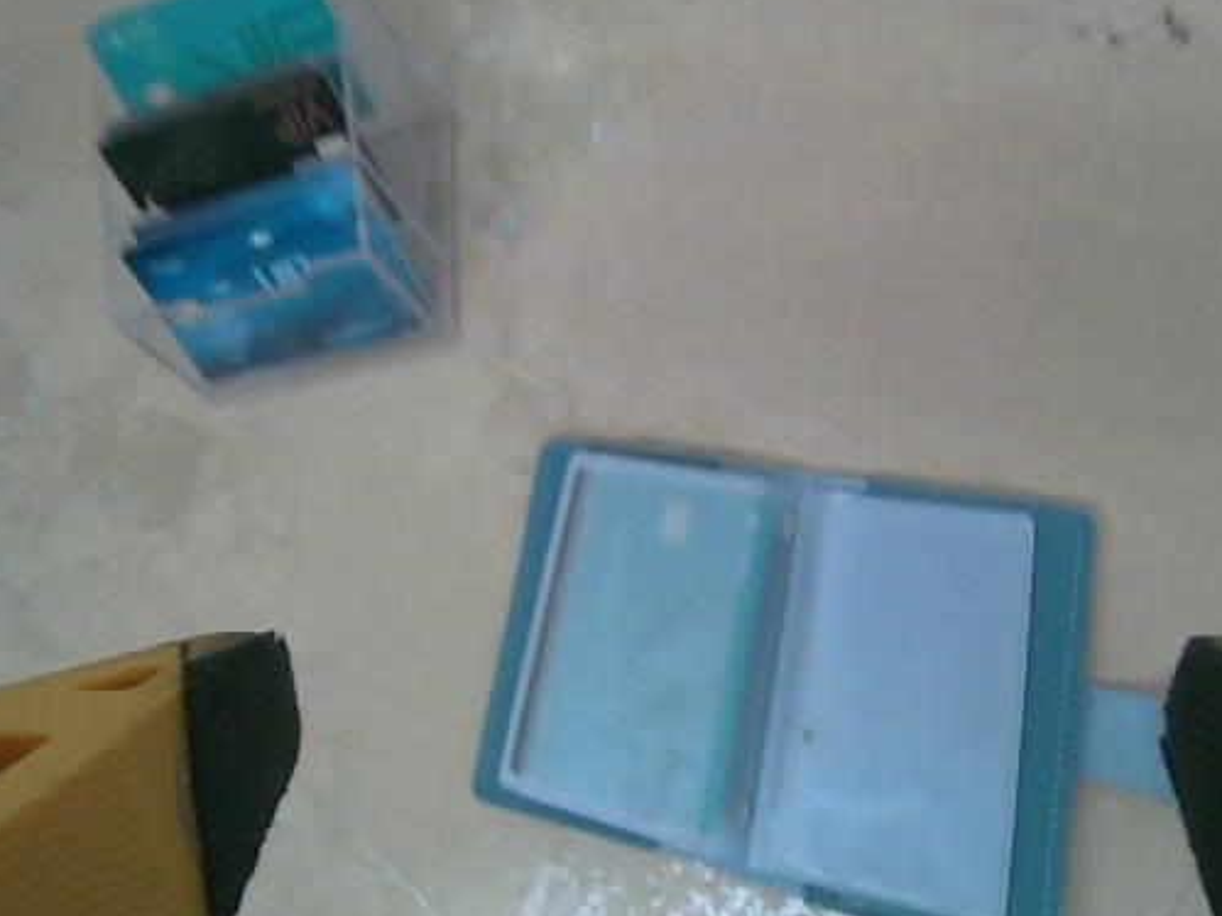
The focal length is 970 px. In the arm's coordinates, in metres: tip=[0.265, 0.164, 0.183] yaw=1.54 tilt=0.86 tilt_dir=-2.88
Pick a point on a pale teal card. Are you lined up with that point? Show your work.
Pale teal card: at (652, 657)
Going straight down, the gripper lands at: (939, 681)
Offset right in the image ≈ -0.076 m
Offset up in the image ≈ 0.006 m
Image right, in the arm's axes = (cos(yaw), sin(yaw)) = (cos(1.54), sin(1.54)) = (0.031, 1.000)
Image up, in the arm's axes = (-sin(yaw), cos(yaw)) = (-1.000, 0.031)
Move = offset right * image right + offset up * image up = -0.076 * (0.031, 1.000) + 0.006 * (-1.000, 0.031) = (-0.008, -0.076) m
New position = tip + move = (0.265, 0.164) + (-0.008, -0.076) = (0.257, 0.088) m
Length of the move = sqrt((-0.008)^2 + (-0.076)^2) = 0.076 m
Lined up (within 0.02 m)? 0.076 >= 0.02, so no
